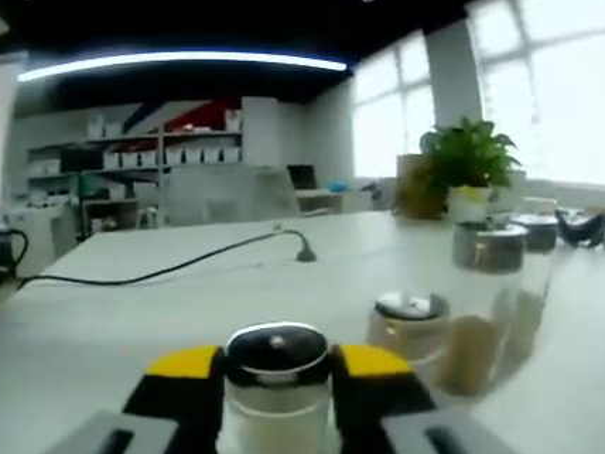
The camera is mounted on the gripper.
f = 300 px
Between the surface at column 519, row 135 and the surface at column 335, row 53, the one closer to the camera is the surface at column 519, row 135.
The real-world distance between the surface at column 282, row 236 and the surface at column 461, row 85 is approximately 2.69 m.
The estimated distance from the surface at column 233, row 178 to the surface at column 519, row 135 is 2.33 m.
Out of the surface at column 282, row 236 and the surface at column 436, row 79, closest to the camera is the surface at column 282, row 236.
